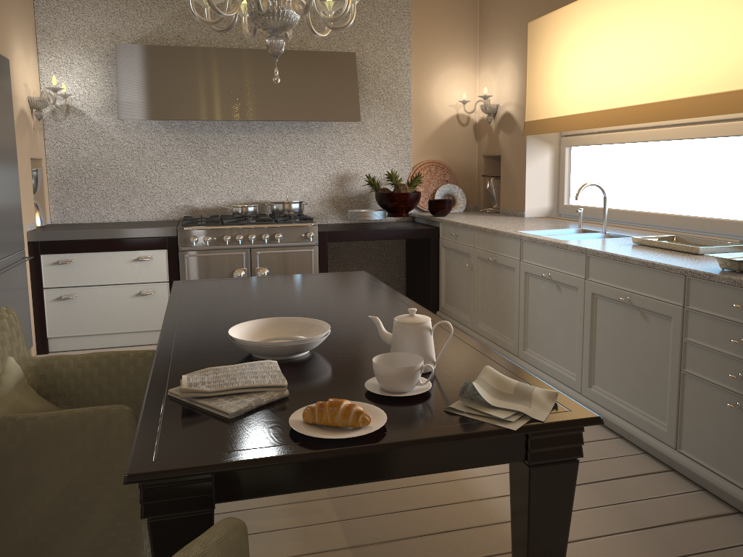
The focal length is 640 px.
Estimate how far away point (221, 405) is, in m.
1.435
